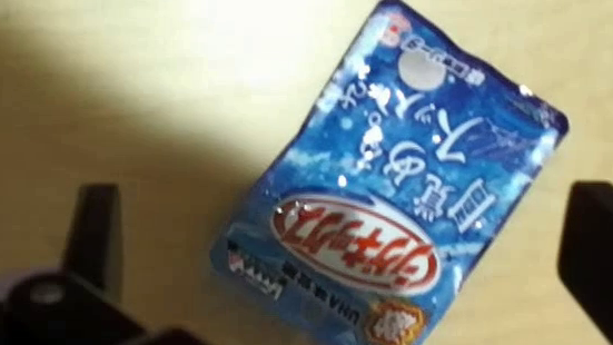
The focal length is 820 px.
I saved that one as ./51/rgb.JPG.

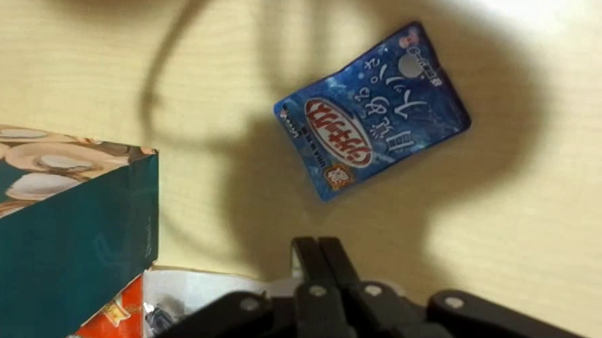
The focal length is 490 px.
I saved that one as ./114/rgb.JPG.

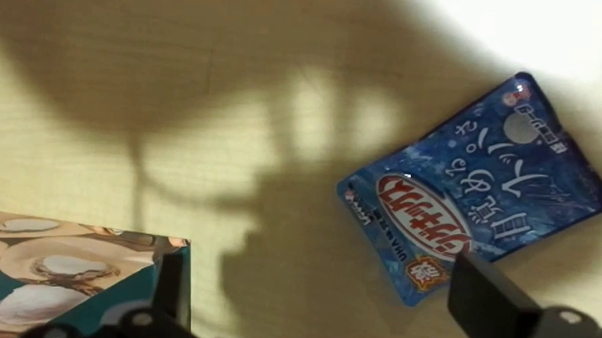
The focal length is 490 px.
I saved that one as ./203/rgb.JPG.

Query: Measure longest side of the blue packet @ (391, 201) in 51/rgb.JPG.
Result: Around 0.122m, longest side.
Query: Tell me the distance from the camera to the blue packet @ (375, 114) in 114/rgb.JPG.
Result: 0.362m or so.
